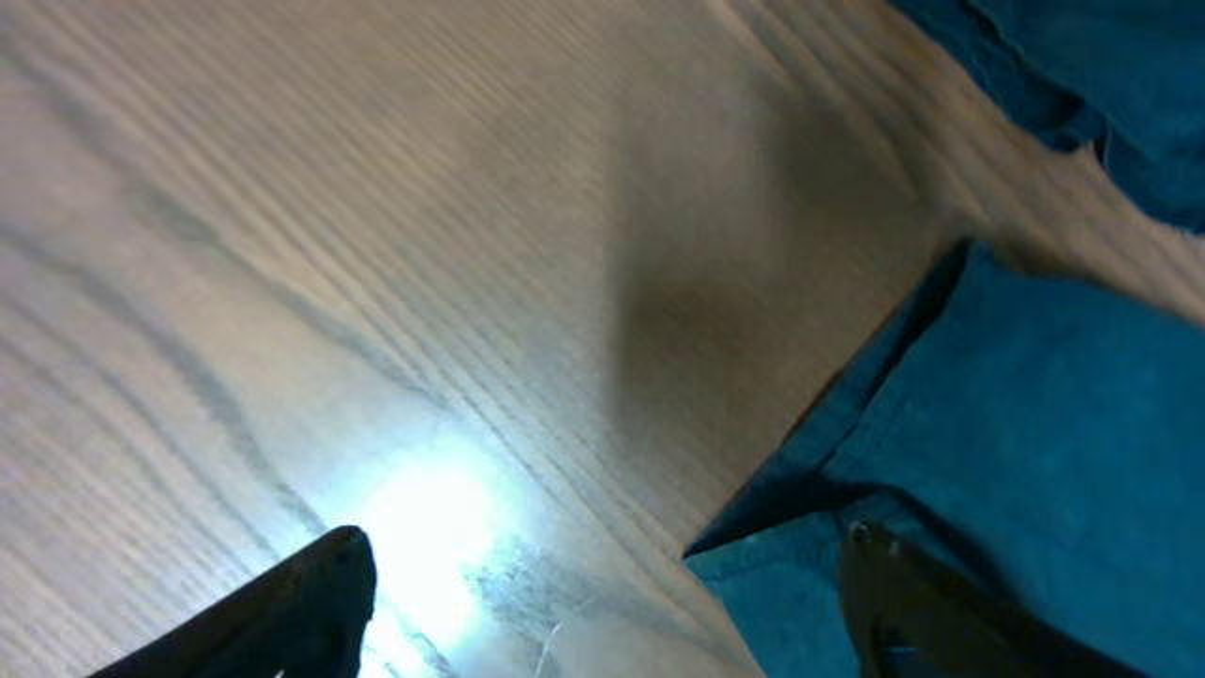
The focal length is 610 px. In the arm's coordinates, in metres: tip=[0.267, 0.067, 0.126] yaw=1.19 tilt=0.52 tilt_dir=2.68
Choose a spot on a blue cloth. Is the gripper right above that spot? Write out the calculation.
Blue cloth: pixel (1002, 434)
Going straight down, the gripper lands at: (586, 451)
Gap right in the picture ≈ 0.163 m
Gap up in the picture ≈ 0.007 m
Picture right, in the arm's axes = (cos(yaw), sin(yaw)) = (cos(1.19), sin(1.19)) = (0.372, 0.928)
Picture up, in the arm's axes = (-sin(yaw), cos(yaw)) = (-0.928, 0.372)
Move = gap right × picture right + gap up × picture up = 0.163 × (0.372, 0.928) + 0.007 × (-0.928, 0.372) = (0.054, 0.154) m
Goal = tip + move = (0.267, 0.067) + (0.054, 0.154) = (0.321, 0.221) m
Distance to move = √(0.054² + 0.154²) = 0.163 m
Lined up (within 0.02 m)? 0.163 ≥ 0.02, so no
